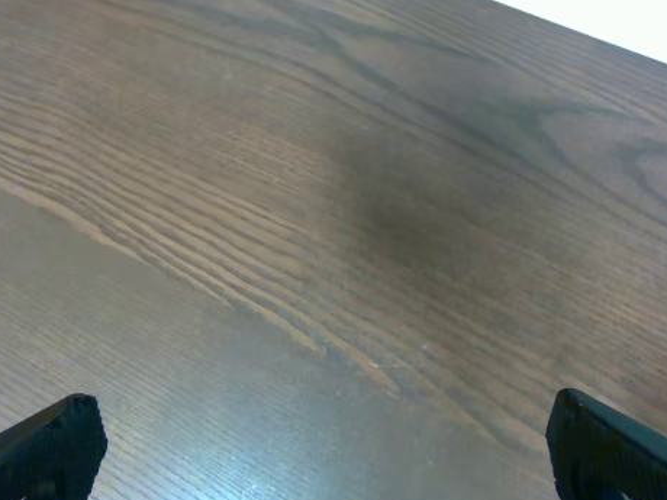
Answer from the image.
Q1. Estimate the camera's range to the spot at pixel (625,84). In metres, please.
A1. ~0.419 metres

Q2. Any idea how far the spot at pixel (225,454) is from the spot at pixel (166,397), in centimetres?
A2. ~5.9 centimetres

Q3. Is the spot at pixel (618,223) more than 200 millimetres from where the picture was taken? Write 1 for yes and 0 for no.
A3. 1

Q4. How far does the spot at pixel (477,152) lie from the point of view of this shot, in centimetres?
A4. ~39.8 centimetres

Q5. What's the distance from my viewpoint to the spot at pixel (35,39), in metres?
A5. ~0.427 metres

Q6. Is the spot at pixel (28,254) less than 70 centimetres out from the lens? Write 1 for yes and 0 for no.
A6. 1

